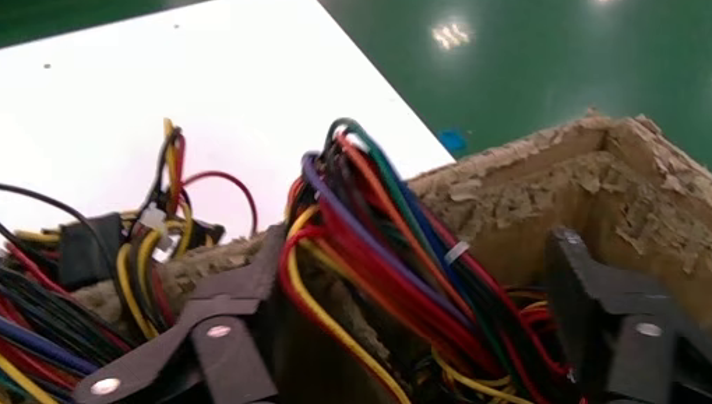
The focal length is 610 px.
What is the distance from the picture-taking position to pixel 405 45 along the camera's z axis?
2040mm

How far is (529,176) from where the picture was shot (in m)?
0.21

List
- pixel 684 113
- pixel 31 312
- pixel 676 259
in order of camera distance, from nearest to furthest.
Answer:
pixel 31 312 → pixel 676 259 → pixel 684 113

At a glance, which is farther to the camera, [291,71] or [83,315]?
[291,71]

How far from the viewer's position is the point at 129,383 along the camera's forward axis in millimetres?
98

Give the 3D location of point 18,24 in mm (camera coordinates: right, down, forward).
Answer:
(-1238, -650, 2307)

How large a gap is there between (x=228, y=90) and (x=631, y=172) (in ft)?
1.93

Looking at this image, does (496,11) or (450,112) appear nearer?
(450,112)

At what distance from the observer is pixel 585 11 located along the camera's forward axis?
2.11 meters

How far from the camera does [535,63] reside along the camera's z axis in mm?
1922

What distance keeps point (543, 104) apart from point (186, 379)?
1.79m

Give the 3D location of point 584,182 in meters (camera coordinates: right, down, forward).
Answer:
(0.083, -0.007, 0.220)

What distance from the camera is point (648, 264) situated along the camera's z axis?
20.8 cm

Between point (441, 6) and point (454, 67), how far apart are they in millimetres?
398

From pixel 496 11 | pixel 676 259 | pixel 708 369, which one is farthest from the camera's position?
pixel 496 11

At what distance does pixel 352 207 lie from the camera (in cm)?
17.2

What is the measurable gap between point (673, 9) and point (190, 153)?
201.5 cm

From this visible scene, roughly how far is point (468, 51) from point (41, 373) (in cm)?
198.4

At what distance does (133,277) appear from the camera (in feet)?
0.52

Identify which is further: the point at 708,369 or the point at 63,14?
the point at 63,14

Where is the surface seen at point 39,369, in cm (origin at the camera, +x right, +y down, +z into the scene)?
(-7.2, 3.9, 14.0)

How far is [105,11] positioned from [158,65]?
179.7 cm

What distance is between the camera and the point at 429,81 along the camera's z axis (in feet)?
6.18
